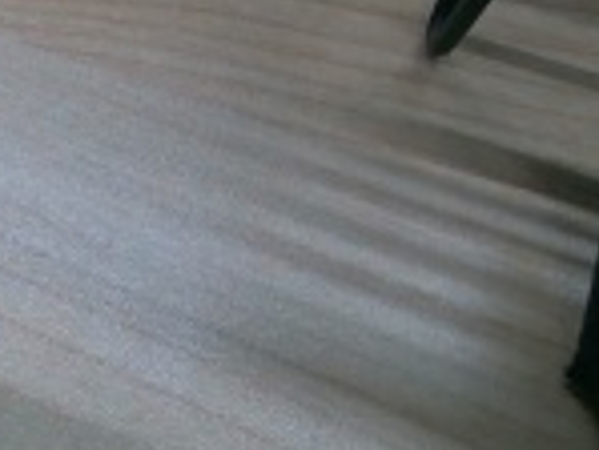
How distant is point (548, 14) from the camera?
0.411 feet

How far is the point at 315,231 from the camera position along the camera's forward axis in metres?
0.106

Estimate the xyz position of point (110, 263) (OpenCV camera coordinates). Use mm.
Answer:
(-22, 5, 99)

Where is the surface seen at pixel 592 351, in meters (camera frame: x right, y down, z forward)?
(0.030, 0.013, 0.104)

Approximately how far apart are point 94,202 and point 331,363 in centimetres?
3.2

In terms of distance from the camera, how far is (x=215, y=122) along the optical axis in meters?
0.109

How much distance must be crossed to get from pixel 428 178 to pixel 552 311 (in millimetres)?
20

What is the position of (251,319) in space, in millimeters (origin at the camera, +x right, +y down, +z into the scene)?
(-6, 10, 101)

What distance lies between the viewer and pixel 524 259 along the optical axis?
0.111 metres

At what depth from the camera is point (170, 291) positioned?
0.327 feet

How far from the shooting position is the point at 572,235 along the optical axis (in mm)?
113

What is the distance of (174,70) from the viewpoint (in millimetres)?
110

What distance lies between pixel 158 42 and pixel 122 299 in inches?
1.37

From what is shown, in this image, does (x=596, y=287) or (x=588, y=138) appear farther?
(x=588, y=138)

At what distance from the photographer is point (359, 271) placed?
4.16 inches

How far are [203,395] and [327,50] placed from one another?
1.88 inches

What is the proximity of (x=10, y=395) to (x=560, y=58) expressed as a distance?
3.22 inches

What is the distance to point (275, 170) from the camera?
0.108 metres
